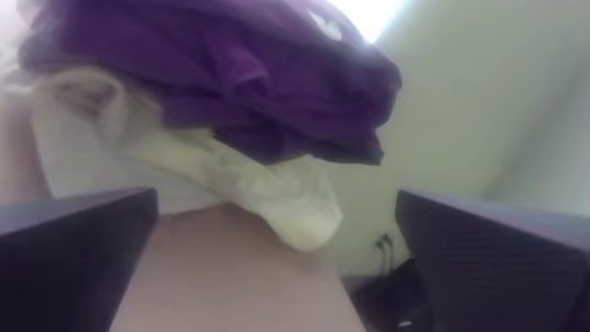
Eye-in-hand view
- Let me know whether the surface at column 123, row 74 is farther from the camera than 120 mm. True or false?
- True.
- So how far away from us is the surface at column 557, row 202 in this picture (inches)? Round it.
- 47 in.
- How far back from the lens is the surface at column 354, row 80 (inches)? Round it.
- 12 in.
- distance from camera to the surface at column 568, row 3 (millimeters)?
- 920 mm.
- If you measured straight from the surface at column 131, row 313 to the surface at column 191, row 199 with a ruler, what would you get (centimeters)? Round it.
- 10 cm.
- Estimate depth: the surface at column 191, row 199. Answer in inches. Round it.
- 10 in.
